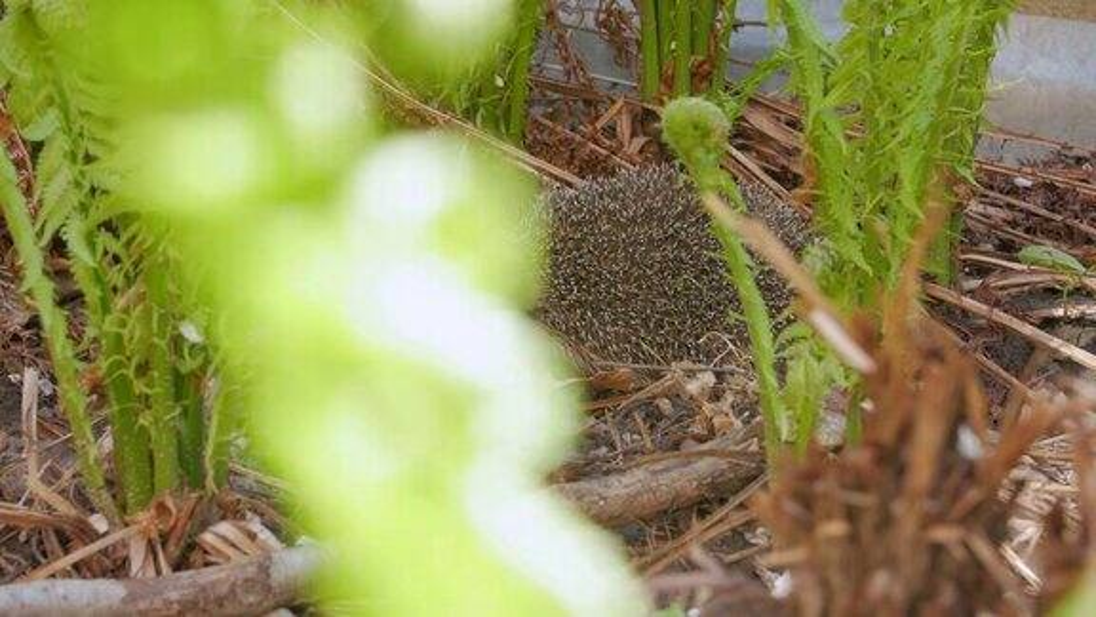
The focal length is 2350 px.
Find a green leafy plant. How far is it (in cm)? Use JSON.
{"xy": [708, 176], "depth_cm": 152.6}
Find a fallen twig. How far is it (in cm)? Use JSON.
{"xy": [665, 484], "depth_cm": 176.1}
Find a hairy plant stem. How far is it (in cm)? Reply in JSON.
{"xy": [115, 374], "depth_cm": 160.8}
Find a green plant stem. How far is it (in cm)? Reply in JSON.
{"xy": [756, 328], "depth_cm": 158.9}
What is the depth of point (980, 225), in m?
2.640
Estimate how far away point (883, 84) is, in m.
1.855
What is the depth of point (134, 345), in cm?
159.4
